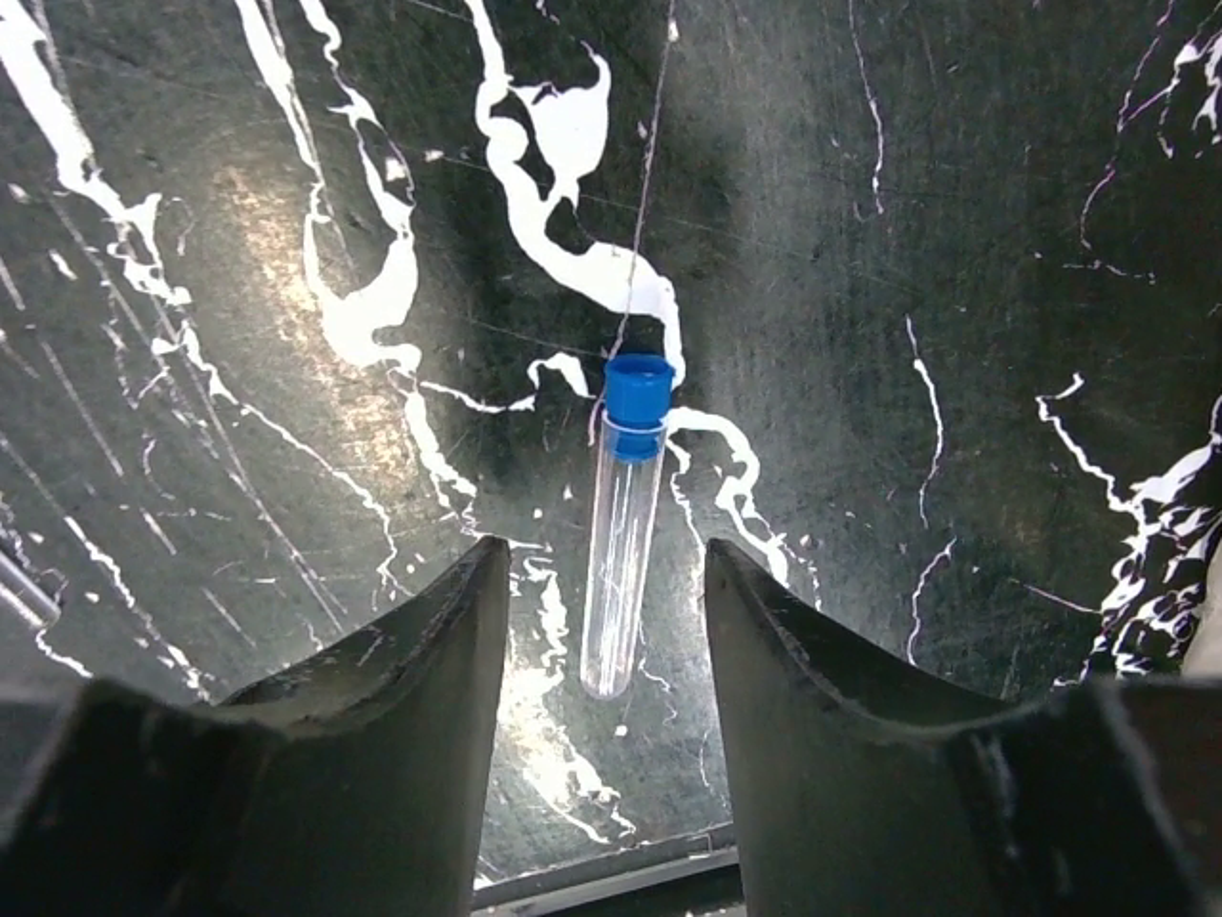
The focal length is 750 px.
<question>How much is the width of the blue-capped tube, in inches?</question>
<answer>about 0.5 in</answer>
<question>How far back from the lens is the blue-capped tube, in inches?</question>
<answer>about 5.4 in</answer>
